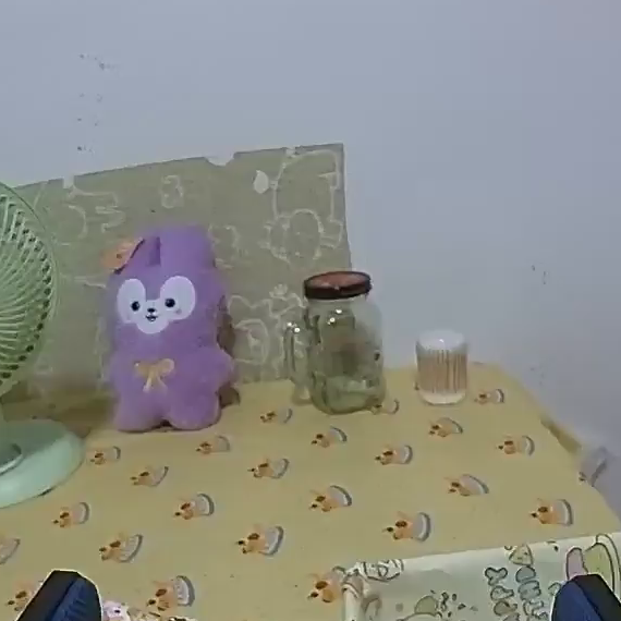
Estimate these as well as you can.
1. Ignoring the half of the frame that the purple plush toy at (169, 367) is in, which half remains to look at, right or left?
right
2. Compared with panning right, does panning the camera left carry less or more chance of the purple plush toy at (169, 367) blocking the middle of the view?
more
